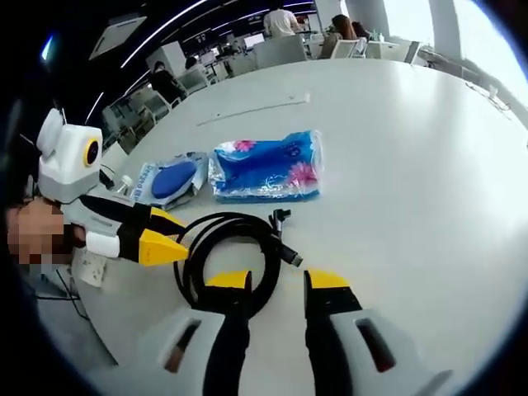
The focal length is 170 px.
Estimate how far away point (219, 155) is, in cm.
21.7
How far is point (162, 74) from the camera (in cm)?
216.9
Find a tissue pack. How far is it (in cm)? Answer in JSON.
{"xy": [266, 167], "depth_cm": 20.6}
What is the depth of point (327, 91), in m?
0.35
